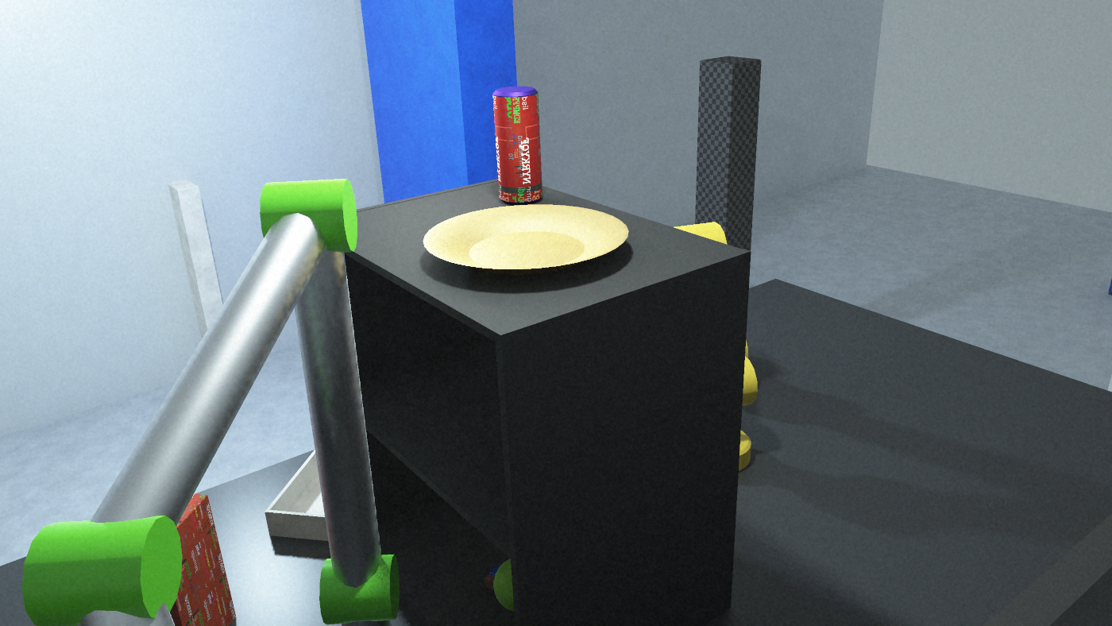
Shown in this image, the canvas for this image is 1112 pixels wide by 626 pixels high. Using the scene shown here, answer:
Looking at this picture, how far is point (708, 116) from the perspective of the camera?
262.7 cm

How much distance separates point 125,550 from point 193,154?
8.905 feet

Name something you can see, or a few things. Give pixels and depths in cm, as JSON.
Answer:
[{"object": "can", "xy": [518, 144], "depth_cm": 101.1}]

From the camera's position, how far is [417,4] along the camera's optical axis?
2558 millimetres

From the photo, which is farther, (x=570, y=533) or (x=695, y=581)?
(x=695, y=581)

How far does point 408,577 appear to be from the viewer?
3.615 feet

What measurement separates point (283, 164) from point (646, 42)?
6.110ft

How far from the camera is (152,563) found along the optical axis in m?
0.52

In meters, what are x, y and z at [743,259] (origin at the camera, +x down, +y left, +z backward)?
(-0.053, -0.186, -0.859)

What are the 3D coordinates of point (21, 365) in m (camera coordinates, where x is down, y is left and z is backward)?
(0.171, 1.734, -2.803)

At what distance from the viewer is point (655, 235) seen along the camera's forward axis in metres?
0.92

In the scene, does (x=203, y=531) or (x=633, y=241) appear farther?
(x=203, y=531)

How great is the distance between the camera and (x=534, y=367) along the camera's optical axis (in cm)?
73.3

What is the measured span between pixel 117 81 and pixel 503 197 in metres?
2.23

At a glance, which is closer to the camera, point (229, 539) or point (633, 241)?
point (633, 241)

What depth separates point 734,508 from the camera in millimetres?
983

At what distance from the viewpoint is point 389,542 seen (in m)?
1.17

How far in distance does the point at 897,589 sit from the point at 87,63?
2706 millimetres
